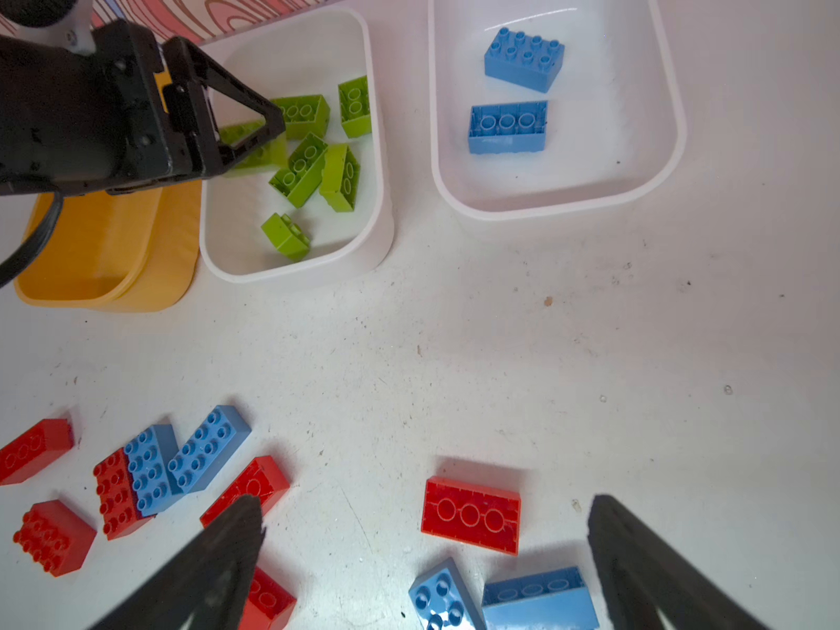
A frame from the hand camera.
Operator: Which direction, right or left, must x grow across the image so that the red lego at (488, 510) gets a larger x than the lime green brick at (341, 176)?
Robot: Right.
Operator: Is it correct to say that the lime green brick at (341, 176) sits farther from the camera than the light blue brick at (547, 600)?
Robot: Yes.
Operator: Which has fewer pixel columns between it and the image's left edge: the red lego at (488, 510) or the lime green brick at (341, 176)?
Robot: The lime green brick.
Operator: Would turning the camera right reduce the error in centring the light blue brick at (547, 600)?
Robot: Yes.
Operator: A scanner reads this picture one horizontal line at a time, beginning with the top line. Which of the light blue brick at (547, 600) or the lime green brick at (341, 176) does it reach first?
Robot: The lime green brick.
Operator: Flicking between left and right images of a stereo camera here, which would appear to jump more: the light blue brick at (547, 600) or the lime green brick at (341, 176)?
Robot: The light blue brick.
